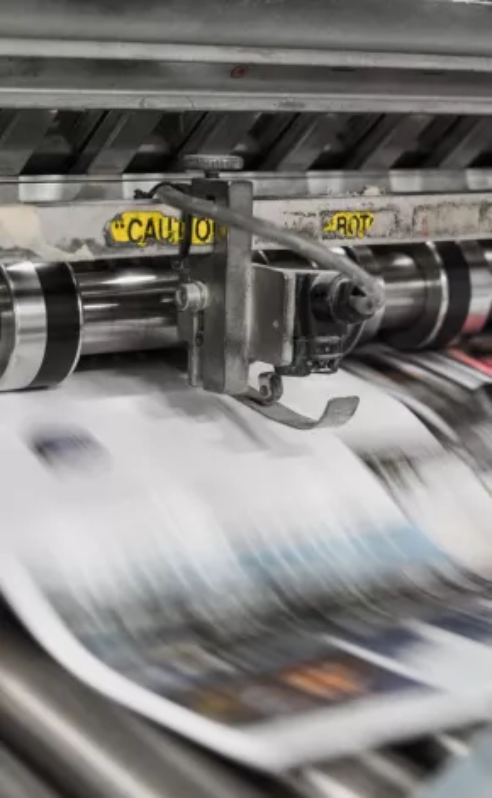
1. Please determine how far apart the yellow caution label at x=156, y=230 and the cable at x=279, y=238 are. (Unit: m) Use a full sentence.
distance from the yellow caution label at x=156, y=230 to the cable at x=279, y=238 is roughly 0.145 m
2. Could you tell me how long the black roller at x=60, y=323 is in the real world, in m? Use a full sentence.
The longest side of the black roller at x=60, y=323 is approximately 0.077 m.
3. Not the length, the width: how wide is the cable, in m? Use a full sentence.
The width across the cable works out to 0.010 m.
